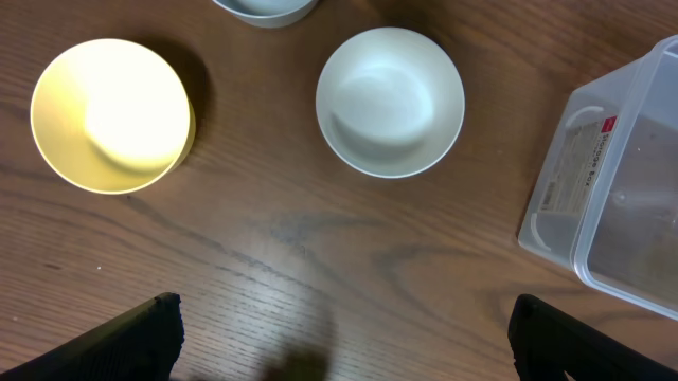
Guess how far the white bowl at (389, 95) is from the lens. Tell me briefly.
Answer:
About 317 millimetres.
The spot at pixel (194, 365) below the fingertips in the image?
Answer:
Yes.
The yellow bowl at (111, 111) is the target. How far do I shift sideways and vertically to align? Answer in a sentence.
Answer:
It needs 203 millimetres left and 3 millimetres up.
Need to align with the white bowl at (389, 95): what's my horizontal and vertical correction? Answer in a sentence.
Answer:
Move 45 millimetres right and 13 millimetres up.
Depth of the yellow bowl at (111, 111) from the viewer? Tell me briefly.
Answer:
303 millimetres from the camera.
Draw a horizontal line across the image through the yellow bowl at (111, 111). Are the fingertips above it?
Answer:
No.
